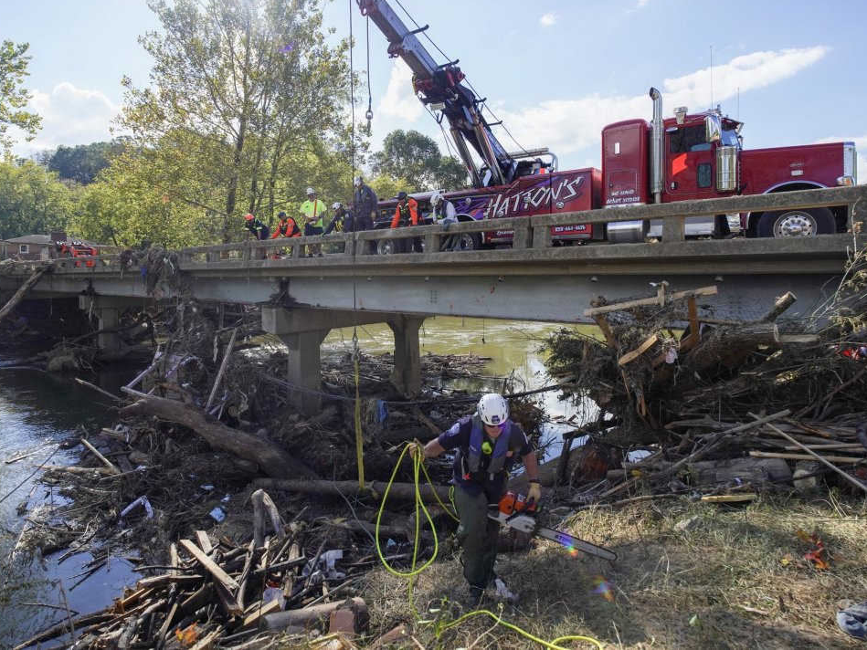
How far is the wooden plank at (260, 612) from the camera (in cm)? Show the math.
Edges: (243, 626), (282, 601)
Real size ≈ 42.5 cm
Size in pixels = √((282 − 243)² + (626 − 601)²) = 46 px
Focal length ≈ 530 px
Depth = focal length × real size / size in pixels = 530 × 42.5 / 46 = 489.7 cm
